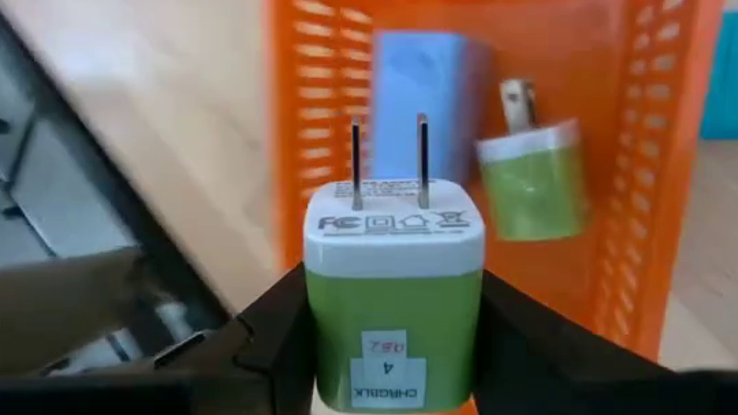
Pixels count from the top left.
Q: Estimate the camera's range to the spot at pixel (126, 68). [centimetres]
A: around 24.6 centimetres
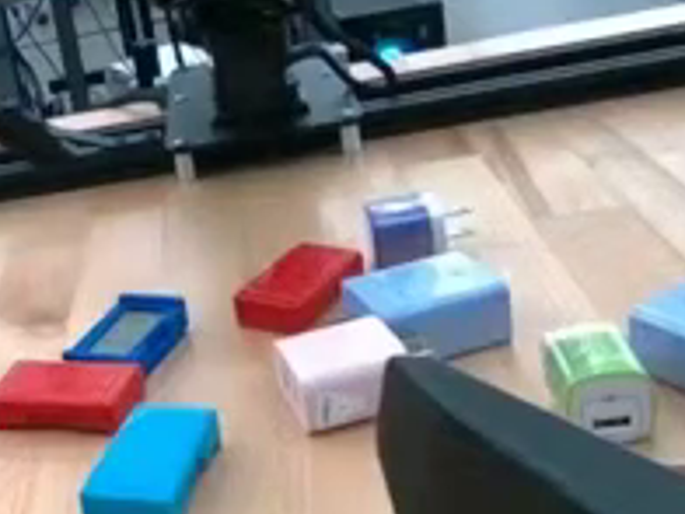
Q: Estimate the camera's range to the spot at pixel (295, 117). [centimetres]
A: around 75.8 centimetres
